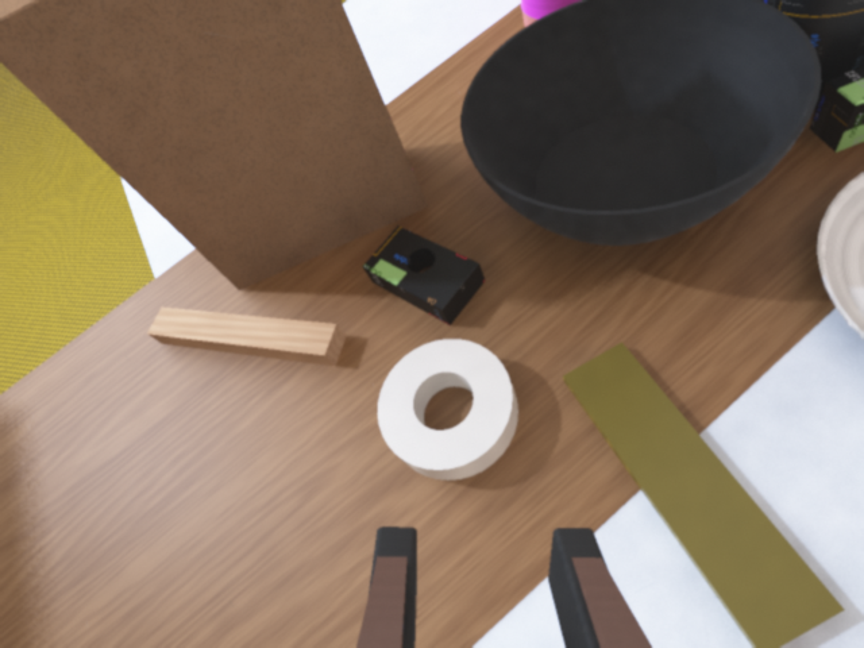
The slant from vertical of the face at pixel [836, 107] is 0 deg.
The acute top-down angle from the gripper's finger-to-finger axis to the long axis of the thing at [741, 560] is 65 deg.
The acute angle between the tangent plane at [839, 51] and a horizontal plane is 90 deg.
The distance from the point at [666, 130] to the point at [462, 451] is 9.5 in.
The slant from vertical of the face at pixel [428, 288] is 90 deg.
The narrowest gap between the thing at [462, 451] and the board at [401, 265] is 0.8 in.
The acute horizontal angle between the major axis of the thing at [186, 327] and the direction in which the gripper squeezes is 15 deg.
